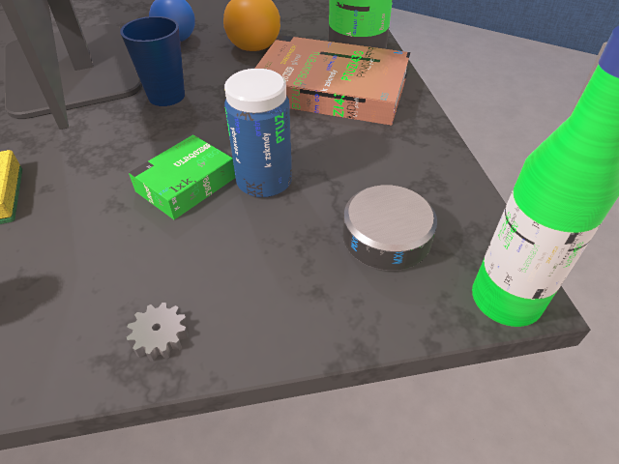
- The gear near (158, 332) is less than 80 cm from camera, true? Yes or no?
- yes
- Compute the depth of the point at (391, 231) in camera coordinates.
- 41.9 cm
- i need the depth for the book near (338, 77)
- 60.3 cm
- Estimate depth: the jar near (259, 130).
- 43.2 cm
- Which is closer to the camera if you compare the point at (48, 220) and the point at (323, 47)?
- the point at (48, 220)
